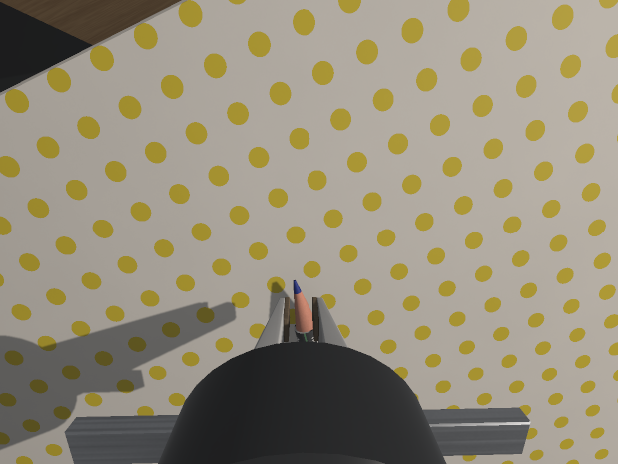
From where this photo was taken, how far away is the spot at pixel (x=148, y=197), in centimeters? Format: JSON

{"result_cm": 17.8}

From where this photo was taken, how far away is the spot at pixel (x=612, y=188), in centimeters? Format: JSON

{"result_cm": 19.1}

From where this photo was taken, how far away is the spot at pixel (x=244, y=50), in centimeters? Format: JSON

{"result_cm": 16.0}

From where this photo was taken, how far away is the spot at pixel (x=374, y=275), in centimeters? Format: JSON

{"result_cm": 19.9}

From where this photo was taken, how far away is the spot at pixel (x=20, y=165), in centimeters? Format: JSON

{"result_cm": 17.0}

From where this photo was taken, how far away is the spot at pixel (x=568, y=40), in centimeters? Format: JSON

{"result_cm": 16.7}

